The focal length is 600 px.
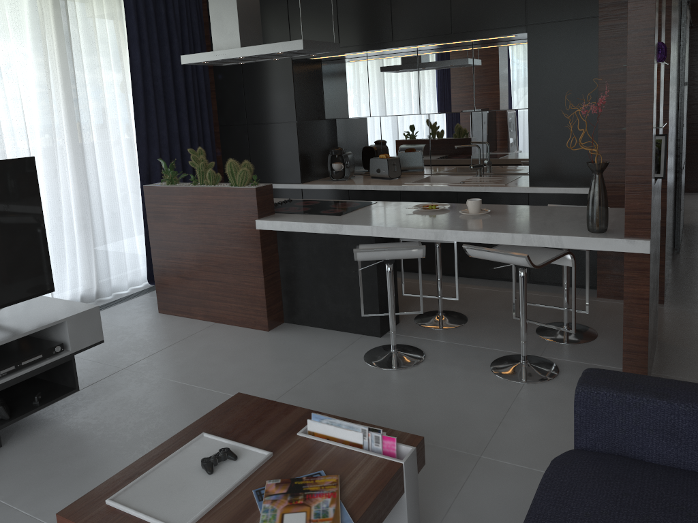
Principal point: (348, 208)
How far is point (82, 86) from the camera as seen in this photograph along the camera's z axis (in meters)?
4.70

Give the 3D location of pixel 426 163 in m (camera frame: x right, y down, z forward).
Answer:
(0.72, -0.41, 5.58)

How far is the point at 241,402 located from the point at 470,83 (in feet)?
11.7

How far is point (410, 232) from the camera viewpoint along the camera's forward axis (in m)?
3.29

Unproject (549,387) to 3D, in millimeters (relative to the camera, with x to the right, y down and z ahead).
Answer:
(997, 891, 2990)

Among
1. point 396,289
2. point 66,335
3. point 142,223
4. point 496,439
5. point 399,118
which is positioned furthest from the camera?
point 399,118

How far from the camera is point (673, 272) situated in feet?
15.4

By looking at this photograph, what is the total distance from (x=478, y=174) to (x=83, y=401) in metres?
3.47

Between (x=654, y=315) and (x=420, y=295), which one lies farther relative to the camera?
(x=420, y=295)

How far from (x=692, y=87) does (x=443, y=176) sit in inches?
179

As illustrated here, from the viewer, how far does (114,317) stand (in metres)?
4.48

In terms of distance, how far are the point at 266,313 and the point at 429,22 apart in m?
2.51

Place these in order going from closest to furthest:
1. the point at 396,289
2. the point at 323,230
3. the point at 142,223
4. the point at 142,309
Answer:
the point at 323,230 < the point at 396,289 < the point at 142,309 < the point at 142,223

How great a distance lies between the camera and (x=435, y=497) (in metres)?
2.22

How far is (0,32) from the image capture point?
4.15 m

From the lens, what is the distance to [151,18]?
17.0ft

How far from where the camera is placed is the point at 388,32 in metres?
4.81

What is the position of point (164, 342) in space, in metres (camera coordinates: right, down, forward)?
(-1.20, 0.88, 3.90)

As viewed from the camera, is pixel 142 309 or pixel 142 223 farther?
pixel 142 223

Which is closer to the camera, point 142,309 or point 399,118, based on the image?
point 142,309

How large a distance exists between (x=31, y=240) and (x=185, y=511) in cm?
186

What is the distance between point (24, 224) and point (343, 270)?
1.80 meters

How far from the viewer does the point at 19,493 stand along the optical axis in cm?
240
